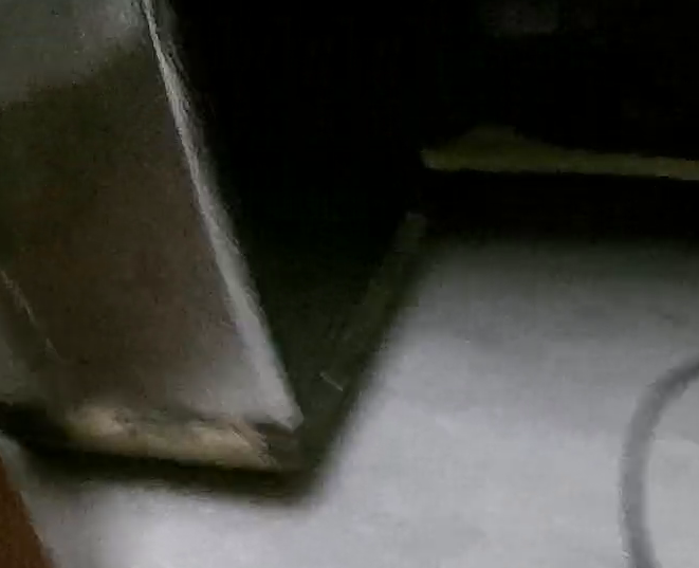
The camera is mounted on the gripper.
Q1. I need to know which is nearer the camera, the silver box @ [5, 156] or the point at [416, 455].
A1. the silver box @ [5, 156]

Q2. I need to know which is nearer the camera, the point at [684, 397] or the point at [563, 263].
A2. the point at [684, 397]

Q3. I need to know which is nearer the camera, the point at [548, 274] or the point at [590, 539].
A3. the point at [590, 539]

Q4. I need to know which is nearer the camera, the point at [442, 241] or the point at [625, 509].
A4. the point at [625, 509]

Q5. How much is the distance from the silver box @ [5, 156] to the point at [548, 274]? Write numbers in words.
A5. forty-one centimetres

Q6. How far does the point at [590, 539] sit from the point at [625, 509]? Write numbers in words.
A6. three centimetres

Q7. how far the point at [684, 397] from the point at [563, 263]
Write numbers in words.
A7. eighteen centimetres

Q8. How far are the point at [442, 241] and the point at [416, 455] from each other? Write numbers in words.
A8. twenty-five centimetres

